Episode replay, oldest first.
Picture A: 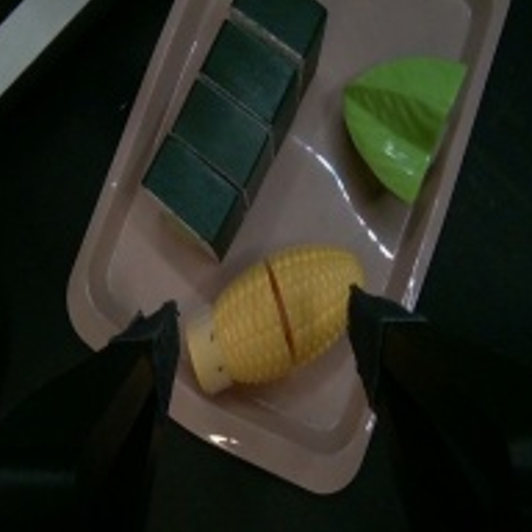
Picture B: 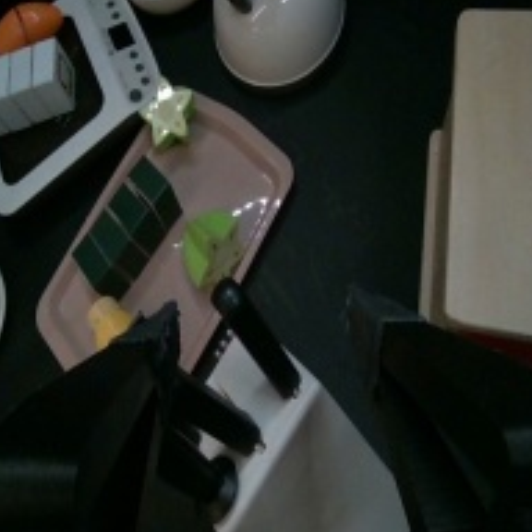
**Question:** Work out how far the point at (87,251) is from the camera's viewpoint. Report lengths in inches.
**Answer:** 13.9 in

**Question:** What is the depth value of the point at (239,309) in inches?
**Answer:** 7.1 in

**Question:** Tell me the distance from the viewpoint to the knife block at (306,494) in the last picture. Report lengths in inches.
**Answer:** 8.5 in

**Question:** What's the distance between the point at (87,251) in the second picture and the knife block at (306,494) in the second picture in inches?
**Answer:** 9.4 in

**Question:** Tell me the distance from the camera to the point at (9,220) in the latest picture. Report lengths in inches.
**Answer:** 16.9 in

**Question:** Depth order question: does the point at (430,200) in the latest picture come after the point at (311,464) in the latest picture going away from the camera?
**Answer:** yes

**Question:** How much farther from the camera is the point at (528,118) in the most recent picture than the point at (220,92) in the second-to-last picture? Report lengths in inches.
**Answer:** 2.8 in

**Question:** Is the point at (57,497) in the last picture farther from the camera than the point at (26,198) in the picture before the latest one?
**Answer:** no

